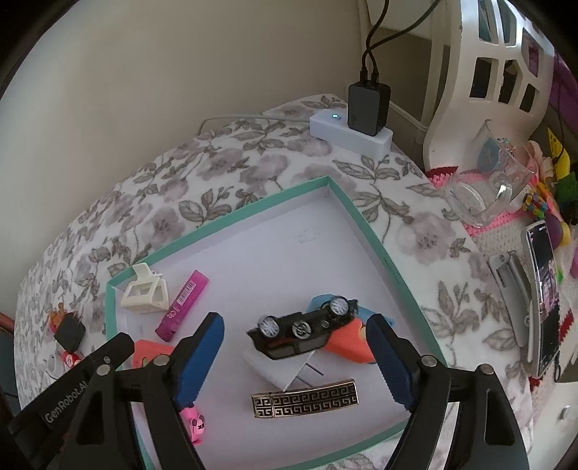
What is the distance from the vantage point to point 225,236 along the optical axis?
226 mm

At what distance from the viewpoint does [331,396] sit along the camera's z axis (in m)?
0.137

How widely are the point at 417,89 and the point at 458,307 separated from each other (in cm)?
35.5

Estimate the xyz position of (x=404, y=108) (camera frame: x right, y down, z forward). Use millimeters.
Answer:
(201, -265, 301)

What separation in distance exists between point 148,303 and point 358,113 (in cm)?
31.1

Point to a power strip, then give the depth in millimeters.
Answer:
[350, 134], 250 millimeters

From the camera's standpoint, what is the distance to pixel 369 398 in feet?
0.470

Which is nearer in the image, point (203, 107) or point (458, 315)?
point (458, 315)

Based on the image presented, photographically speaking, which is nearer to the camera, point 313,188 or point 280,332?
point 280,332

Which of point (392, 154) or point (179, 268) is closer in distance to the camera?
point (179, 268)

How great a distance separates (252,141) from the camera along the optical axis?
12.21 inches

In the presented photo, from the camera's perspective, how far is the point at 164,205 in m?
0.277

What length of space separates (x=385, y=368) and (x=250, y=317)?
0.134 m

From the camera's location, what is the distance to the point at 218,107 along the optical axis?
0.348 m

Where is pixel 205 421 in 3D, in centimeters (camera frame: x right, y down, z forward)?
(-7.9, 14.9, 14.8)

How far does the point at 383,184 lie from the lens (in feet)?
0.781

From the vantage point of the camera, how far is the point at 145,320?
201 mm

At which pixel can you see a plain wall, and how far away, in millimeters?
(181,90), 292 millimeters

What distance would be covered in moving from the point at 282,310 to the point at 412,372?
0.445 ft

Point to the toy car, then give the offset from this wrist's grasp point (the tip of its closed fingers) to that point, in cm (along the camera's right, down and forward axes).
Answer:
(303, 329), offset (0.5, 0.6, -0.6)
